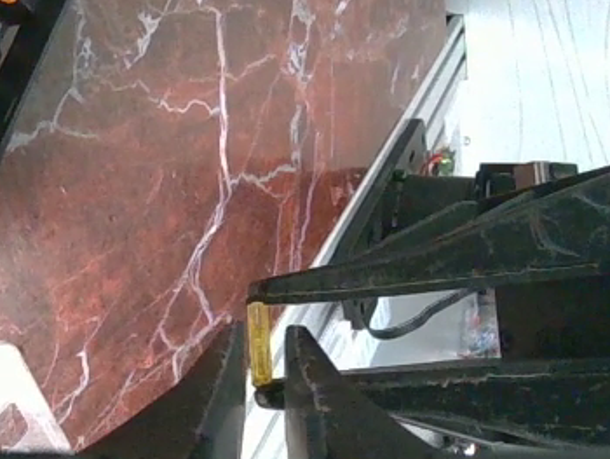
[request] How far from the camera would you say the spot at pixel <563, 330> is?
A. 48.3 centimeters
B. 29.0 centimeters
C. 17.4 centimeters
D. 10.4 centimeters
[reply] C
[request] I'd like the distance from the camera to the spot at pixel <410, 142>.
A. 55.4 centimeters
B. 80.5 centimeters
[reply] A
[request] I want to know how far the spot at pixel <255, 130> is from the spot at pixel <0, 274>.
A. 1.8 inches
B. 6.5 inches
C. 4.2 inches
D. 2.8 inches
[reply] B
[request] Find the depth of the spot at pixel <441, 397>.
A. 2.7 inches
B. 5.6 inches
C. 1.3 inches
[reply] B
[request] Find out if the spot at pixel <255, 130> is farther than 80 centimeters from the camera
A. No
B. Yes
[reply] A
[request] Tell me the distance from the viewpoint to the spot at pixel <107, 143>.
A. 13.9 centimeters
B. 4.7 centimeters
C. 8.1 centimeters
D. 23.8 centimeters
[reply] D
